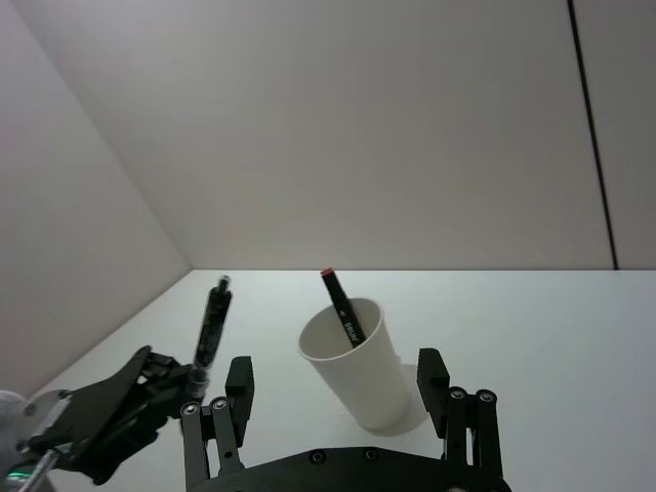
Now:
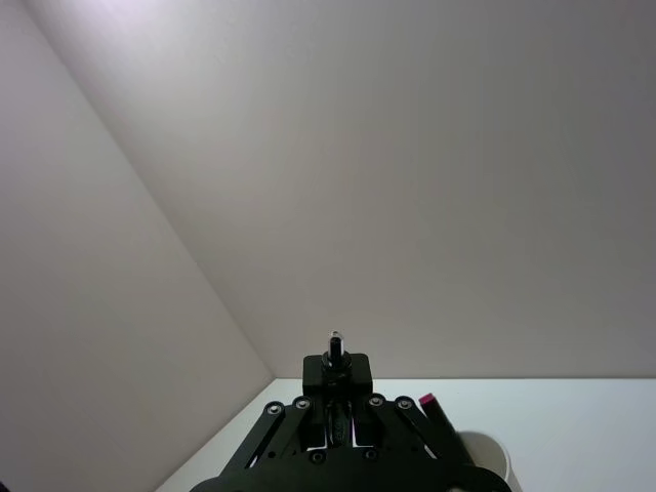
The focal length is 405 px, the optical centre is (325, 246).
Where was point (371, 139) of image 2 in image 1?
[299, 36]
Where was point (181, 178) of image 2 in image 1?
[91, 52]
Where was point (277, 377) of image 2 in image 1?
[194, 268]
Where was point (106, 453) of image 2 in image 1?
[17, 332]
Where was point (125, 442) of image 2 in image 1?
[37, 322]
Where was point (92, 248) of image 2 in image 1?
out of view
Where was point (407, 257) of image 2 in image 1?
[324, 158]
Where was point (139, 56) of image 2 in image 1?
out of view
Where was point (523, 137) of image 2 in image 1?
[433, 54]
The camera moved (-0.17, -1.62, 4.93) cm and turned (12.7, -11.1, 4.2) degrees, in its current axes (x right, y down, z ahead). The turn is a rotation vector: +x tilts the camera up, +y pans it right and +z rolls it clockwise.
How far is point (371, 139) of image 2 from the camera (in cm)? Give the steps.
Same point in image 1: (299, 36)
Lens distortion: small
Corrected for the turn = (299, 36) rotated by (-12.7, 11.1, -4.2) degrees = (366, 139)
Shift in x = 366 − 371 = -5 px, too small to triangulate
Estimated depth ≈ 49.8 cm
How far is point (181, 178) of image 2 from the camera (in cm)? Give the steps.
Same point in image 1: (91, 52)
Lens distortion: small
Corrected for the turn = (91, 52) rotated by (-12.7, 11.1, -4.2) degrees = (190, 177)
Shift in x = 190 − 181 = 9 px, too small to triangulate
Estimated depth ≈ 85.0 cm
